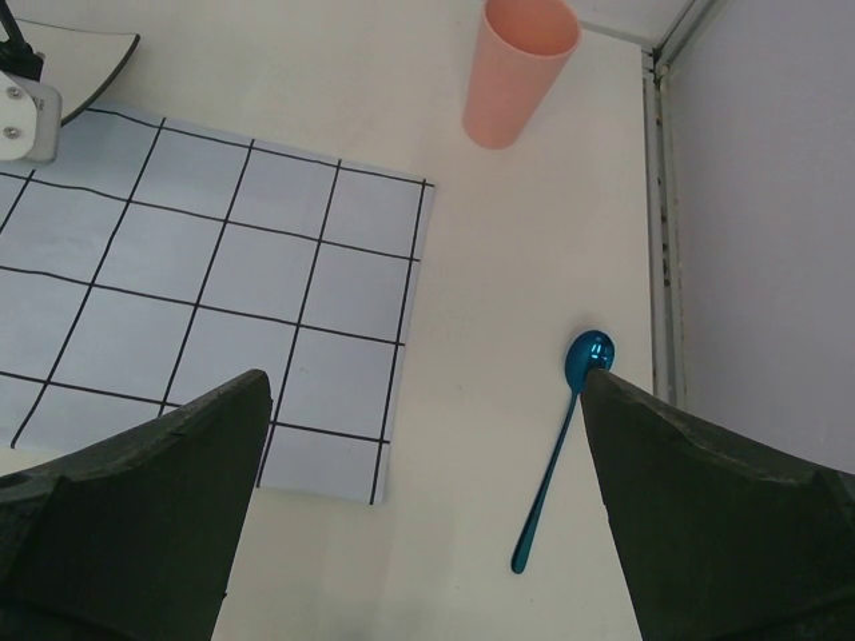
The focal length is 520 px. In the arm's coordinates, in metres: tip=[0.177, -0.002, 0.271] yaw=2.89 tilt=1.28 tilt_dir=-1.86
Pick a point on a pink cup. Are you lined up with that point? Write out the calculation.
Pink cup: pixel (527, 36)
Going straight down, the gripper lands at: (375, 471)
Gap right in the image ≈ 0.119 m
Gap up in the image ≈ 0.380 m
Image right, in the arm's axes = (cos(yaw), sin(yaw)) = (cos(2.89), sin(2.89)) = (-0.969, 0.249)
Image up, in the arm's axes = (-sin(yaw), cos(yaw)) = (-0.249, -0.969)
Move = gap right × image right + gap up × image up = 0.119 × (-0.969, 0.249) + 0.380 × (-0.249, -0.969) = (-0.210, -0.339) m
Goal = tip + move = (0.177, -0.002) + (-0.210, -0.339) = (-0.033, -0.341) m
Length of the move = √((-0.210)² + (-0.339)²) = 0.399 m
Lined up (within 0.02 m)? 0.399 ≥ 0.02, so no
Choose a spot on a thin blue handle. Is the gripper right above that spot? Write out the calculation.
Thin blue handle: pixel (527, 537)
Going straight down, the gripper lands at: (375, 471)
Gap right in the image ≈ 0.117 m
Gap up in the image ≈ -0.047 m
Image right, in the arm's axes = (cos(yaw), sin(yaw)) = (cos(2.89), sin(2.89)) = (-0.969, 0.249)
Image up, in the arm's axes = (-sin(yaw), cos(yaw)) = (-0.249, -0.969)
Move = gap right × image right + gap up × image up = 0.117 × (-0.969, 0.249) + (-0.047) × (-0.249, -0.969) = (-0.102, 0.075) m
Goal = tip + move = (0.177, -0.002) + (-0.102, 0.075) = (0.075, 0.073) m
Length of the move = √((-0.102)² + 0.075²) = 0.127 m
Lined up (within 0.02 m)? 0.127 ≥ 0.02, so no
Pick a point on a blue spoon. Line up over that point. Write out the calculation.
Blue spoon: pixel (592, 350)
Going straight down, the gripper lands at: (375, 471)
Gap right in the image ≈ 0.176 m
Gap up in the image ≈ 0.098 m
Image right, in the arm's axes = (cos(yaw), sin(yaw)) = (cos(2.89), sin(2.89)) = (-0.969, 0.249)
Image up, in the arm's axes = (-sin(yaw), cos(yaw)) = (-0.249, -0.969)
Move = gap right × image right + gap up × image up = 0.176 × (-0.969, 0.249) + 0.098 × (-0.249, -0.969) = (-0.195, -0.051) m
Goal = tip + move = (0.177, -0.002) + (-0.195, -0.051) = (-0.018, -0.053) m
Length of the move = √((-0.195)² + (-0.051)²) = 0.202 m
Lined up before moving (within 0.02 m)? 0.202 ≥ 0.02, so no
